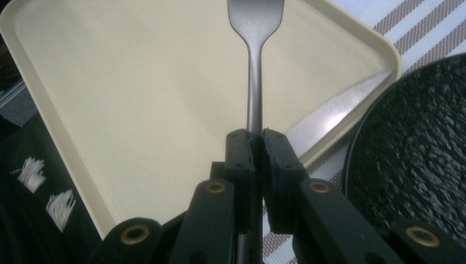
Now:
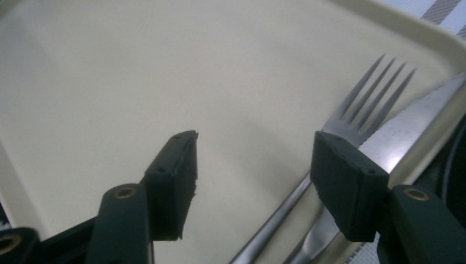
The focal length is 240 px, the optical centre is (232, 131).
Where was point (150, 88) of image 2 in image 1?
[164, 58]
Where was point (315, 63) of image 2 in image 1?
[292, 51]
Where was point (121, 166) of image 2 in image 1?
[138, 114]
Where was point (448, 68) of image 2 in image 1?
[382, 65]
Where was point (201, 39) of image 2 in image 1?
[208, 23]
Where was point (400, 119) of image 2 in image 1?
[342, 97]
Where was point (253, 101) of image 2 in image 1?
[241, 75]
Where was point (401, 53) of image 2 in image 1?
[354, 50]
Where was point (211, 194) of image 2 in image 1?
[202, 138]
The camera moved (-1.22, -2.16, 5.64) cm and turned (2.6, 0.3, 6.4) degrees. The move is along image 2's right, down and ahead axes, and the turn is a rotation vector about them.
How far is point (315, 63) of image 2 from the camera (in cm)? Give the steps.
In image 1: (292, 51)
Lens distortion: small
With the camera's turn undone = (292, 51) rotated by (-2.6, -0.3, -6.4) degrees = (281, 57)
Disparity in x = 281 − 315 = -34 px
Pixels from centre = 281 − 232 = 49 px
Depth = (focal length × move right − pixels from centre × move ahead) ÷ disparity = (240 × (-1.22) − 49 × 5.64) ÷ (-34) = (-292.8 − 276.36) ÷ (-34) = -569.16 ÷ (-34) = 16.7 cm
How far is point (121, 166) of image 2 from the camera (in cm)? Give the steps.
In image 1: (138, 114)
Lens distortion: small
With the camera's turn undone = (138, 114) rotated by (-2.6, -0.3, -6.4) degrees = (136, 136)
Disparity in y = 136 − 166 = -30 px
Pixels from centre = 136 − 131 = 5 px
Depth = (focal length × move down − pixels from centre × move ahead) ÷ disparity = (240 × (-2.16) − 5 × 5.64) ÷ (-30) = (-518.4 − 28.2) ÷ (-30) = -546.6 ÷ (-30) = 18.2 cm
